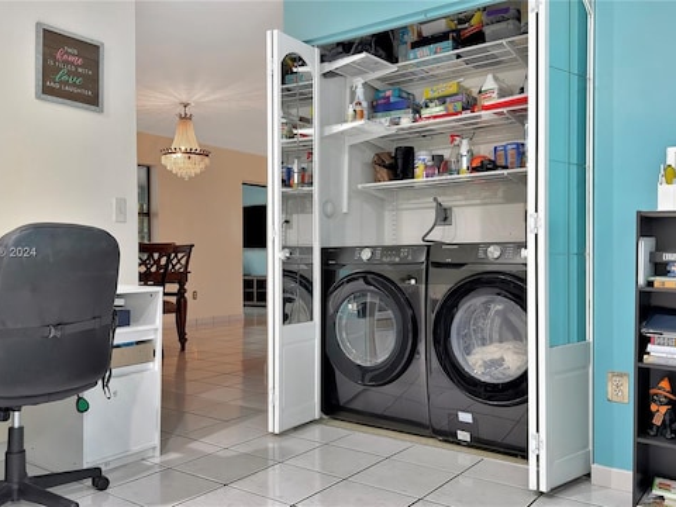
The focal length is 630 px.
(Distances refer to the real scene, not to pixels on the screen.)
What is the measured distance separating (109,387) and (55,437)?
33 cm

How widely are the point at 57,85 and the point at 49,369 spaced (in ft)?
5.19

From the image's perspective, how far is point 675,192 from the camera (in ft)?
7.31

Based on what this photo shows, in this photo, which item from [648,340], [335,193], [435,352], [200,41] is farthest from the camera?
[200,41]

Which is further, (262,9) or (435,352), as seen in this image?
(262,9)

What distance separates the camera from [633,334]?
249cm

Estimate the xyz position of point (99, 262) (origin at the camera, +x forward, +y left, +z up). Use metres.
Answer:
(2.08, 0.80, -0.03)

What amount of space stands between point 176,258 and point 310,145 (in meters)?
2.88

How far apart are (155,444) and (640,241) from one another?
7.00 ft

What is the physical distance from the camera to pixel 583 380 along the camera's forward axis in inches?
102

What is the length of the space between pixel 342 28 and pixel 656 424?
7.65 feet

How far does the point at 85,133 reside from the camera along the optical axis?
3111 millimetres

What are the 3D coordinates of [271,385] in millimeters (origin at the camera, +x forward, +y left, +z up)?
(3126, 334, -655)

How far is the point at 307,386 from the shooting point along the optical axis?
3.34m

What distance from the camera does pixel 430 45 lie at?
11.1ft

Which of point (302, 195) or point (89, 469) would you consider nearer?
point (89, 469)

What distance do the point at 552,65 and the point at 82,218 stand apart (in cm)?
226

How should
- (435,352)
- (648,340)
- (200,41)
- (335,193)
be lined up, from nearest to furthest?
(648,340) → (435,352) → (335,193) → (200,41)

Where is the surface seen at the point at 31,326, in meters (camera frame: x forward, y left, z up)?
(1.96, 0.97, -0.23)

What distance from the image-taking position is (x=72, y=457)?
255cm

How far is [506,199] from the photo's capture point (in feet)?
11.6

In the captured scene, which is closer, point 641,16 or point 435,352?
point 641,16

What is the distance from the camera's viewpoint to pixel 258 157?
8.89 metres
